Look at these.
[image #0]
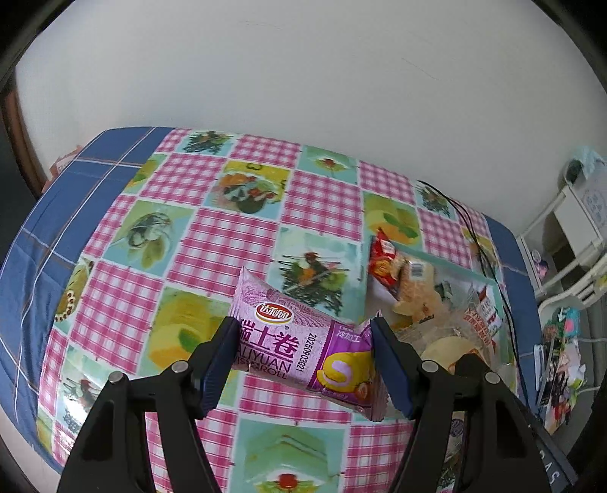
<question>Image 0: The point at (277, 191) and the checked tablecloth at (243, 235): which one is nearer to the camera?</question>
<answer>checked tablecloth at (243, 235)</answer>
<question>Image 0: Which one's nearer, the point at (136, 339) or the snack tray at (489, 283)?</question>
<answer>point at (136, 339)</answer>
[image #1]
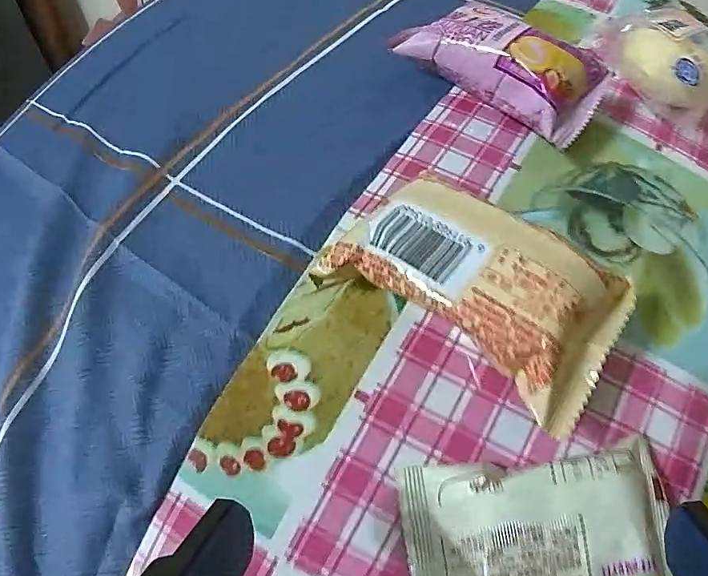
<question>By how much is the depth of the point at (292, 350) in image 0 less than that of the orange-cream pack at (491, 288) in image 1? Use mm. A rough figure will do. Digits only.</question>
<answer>36</answer>
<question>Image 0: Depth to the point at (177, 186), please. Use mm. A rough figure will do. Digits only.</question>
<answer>329</answer>
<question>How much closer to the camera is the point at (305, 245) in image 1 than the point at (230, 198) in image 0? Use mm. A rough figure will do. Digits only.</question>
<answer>136</answer>
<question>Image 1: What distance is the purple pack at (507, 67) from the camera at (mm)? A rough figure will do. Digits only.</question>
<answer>200</answer>
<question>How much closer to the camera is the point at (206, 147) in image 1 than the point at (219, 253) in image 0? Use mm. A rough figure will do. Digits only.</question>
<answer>55</answer>
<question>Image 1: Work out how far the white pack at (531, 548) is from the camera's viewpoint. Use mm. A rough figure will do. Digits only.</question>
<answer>119</answer>
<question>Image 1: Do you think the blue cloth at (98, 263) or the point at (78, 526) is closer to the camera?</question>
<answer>point at (78, 526)</answer>
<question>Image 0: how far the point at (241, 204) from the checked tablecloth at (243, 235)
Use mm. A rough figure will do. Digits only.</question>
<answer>56</answer>
